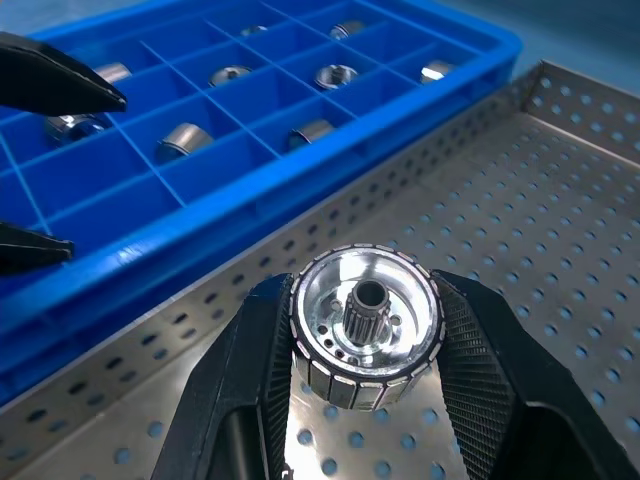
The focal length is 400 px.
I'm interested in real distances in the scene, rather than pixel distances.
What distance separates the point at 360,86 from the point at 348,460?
0.23m

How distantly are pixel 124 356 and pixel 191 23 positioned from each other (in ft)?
0.91

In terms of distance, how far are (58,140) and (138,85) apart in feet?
0.22

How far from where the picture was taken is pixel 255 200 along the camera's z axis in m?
0.18

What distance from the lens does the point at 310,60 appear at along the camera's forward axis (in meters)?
0.30

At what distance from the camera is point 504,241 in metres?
0.24

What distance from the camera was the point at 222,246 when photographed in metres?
0.19

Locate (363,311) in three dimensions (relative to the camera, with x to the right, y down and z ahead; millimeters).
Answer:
(10, 14, 82)

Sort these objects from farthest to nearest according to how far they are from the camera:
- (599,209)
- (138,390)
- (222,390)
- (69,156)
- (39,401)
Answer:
(599,209), (69,156), (138,390), (39,401), (222,390)

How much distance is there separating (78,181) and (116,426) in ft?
0.45

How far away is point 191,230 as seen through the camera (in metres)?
0.17

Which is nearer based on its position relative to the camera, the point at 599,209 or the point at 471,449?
the point at 471,449

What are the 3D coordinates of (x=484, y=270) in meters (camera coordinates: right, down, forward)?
(0.097, 0.016, 0.230)

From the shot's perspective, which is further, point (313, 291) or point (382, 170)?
point (382, 170)

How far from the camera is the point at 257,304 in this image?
80mm

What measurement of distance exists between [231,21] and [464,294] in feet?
1.15

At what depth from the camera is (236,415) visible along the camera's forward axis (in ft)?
0.19

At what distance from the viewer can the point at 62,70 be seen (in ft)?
0.45

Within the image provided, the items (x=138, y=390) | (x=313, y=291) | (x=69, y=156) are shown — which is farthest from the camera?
(x=69, y=156)

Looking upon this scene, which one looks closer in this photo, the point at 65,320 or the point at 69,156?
the point at 65,320

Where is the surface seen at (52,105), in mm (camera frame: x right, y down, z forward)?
(-98, -51, 146)

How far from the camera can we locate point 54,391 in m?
0.15

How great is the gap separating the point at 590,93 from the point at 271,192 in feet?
0.82
